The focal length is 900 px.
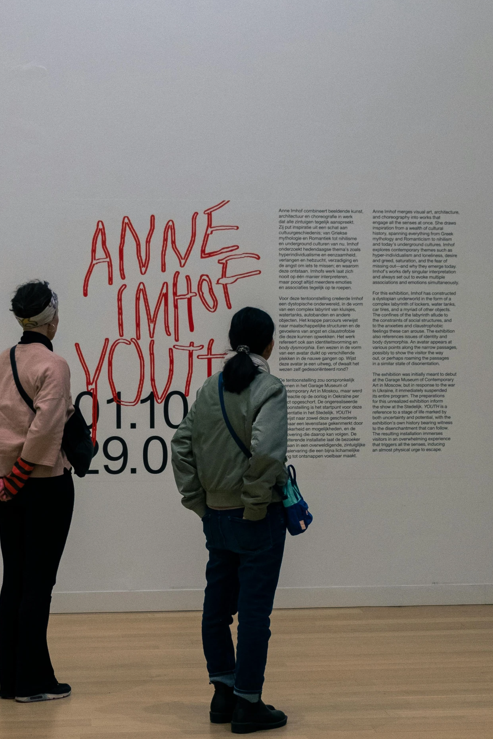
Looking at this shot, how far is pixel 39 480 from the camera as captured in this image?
11.5 ft

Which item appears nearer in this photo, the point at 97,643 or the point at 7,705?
the point at 7,705

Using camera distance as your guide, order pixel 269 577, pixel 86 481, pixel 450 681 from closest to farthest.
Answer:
pixel 269 577 < pixel 450 681 < pixel 86 481

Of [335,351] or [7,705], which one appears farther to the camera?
[335,351]

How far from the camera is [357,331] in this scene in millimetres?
5135

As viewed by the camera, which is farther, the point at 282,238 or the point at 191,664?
the point at 282,238

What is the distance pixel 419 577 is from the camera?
5.16m

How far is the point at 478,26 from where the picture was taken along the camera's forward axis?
5.22 metres

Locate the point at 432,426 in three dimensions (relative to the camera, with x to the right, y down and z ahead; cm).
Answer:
(107, 33, 518)

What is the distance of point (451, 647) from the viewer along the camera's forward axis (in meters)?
4.33

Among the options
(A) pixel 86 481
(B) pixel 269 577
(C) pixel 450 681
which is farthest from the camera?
(A) pixel 86 481

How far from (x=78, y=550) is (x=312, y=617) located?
4.37 feet

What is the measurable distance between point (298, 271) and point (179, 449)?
2055 mm

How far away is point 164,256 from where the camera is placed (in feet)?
16.4

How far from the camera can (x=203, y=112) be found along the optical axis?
5016mm

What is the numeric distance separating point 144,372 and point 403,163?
190 cm

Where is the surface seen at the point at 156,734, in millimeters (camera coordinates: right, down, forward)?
(-317, 1281, 3145)

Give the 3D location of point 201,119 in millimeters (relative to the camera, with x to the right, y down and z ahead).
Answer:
(-251, -1390, 5015)

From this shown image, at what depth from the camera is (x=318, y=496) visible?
201 inches

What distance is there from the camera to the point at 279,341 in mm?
5066

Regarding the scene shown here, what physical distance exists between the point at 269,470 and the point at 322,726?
99 centimetres

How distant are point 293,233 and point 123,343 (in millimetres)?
1138

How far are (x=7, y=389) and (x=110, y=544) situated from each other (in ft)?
5.49
